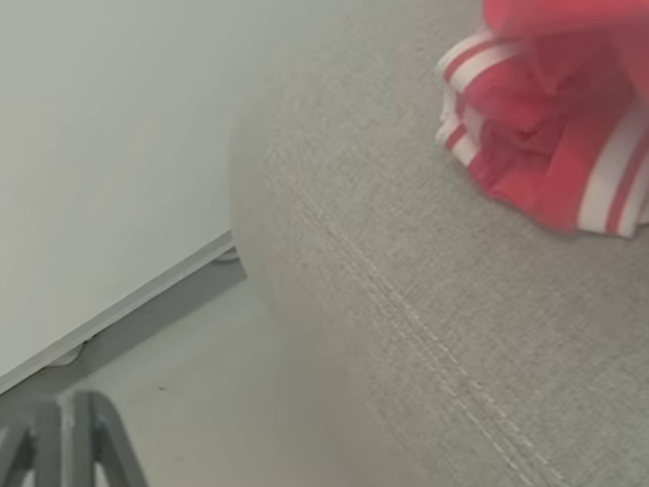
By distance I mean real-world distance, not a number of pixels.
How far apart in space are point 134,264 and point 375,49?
1.561ft

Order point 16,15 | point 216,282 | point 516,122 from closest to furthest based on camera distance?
point 516,122 → point 16,15 → point 216,282

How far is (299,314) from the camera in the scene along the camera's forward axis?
37.6 centimetres

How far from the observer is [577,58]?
263mm

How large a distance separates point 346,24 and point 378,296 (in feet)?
0.626

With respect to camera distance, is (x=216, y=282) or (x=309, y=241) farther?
(x=216, y=282)

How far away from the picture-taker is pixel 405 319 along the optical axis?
29.8cm

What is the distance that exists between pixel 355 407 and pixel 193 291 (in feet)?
1.936

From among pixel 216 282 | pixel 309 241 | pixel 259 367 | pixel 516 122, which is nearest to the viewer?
pixel 516 122

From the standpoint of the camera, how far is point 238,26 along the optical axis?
739mm

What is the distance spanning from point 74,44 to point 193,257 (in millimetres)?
265

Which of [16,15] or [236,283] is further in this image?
[236,283]

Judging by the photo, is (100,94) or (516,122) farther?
(100,94)

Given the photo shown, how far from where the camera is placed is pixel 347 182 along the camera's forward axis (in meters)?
0.354

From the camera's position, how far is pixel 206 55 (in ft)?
2.426

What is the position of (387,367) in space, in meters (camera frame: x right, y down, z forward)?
(0.021, 0.044, 0.303)

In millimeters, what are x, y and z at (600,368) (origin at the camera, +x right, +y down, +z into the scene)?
(70, 34, 244)

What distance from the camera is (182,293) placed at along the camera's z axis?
909 millimetres

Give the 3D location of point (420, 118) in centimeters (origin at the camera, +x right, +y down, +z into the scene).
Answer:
(3.5, -4.9, 34.9)

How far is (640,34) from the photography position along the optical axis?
0.227m

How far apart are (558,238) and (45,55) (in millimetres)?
524

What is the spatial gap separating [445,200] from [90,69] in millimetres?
474

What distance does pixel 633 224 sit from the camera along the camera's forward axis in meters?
0.262
